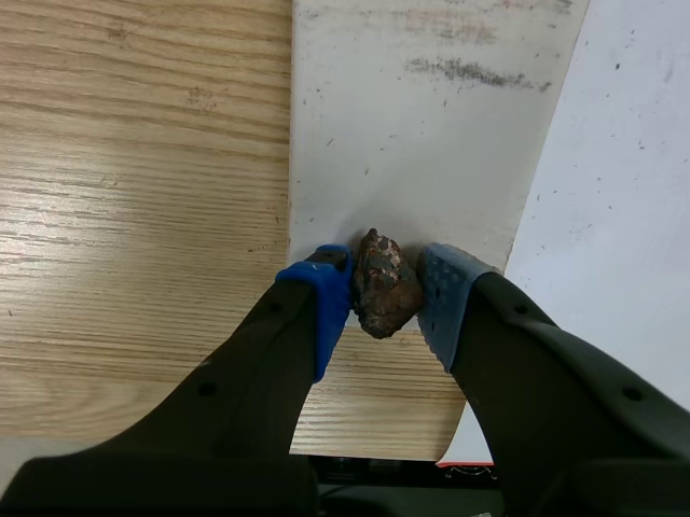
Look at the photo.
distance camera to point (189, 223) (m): 0.122
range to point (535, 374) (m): 0.086
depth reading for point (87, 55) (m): 0.100
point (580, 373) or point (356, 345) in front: point (580, 373)
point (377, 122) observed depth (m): 0.098
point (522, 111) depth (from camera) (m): 0.097
